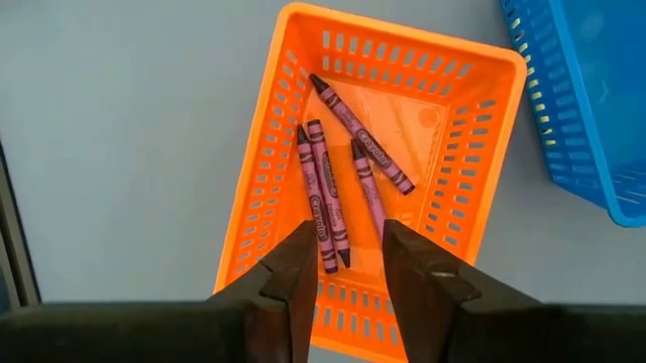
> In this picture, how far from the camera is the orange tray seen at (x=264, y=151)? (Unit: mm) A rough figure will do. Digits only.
164
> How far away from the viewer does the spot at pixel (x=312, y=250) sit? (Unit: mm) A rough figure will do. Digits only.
82
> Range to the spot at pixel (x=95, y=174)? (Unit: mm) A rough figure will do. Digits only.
218
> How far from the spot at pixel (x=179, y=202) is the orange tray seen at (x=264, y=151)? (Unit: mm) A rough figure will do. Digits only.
87
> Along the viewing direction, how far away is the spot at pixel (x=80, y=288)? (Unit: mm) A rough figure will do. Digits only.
223
